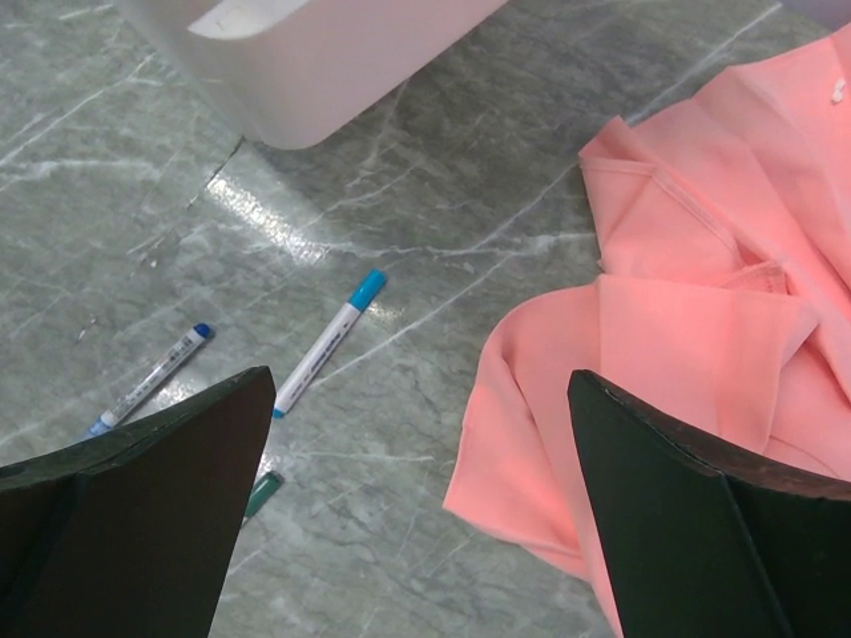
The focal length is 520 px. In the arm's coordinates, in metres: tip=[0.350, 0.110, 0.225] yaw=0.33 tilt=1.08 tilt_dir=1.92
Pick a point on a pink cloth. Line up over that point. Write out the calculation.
Pink cloth: pixel (716, 315)
Going straight down, the gripper lands at: (441, 406)
Error right in the picture ≈ 0.172 m
Error up in the picture ≈ 0.054 m
Picture right, in the arm's axes = (cos(yaw), sin(yaw)) = (cos(0.33), sin(0.33)) = (0.946, 0.324)
Picture up, in the arm's axes = (-sin(yaw), cos(yaw)) = (-0.324, 0.946)
Move = error right * picture right + error up * picture up = 0.172 * (0.946, 0.324) + 0.054 * (-0.324, 0.946) = (0.145, 0.107) m
Goal = tip + move = (0.350, 0.110) + (0.145, 0.107) = (0.495, 0.217) m
Distance to move = sqrt(0.145^2 + 0.107^2) = 0.180 m
Lined up before the move (within 0.02 m)? 0.180 >= 0.02, so no
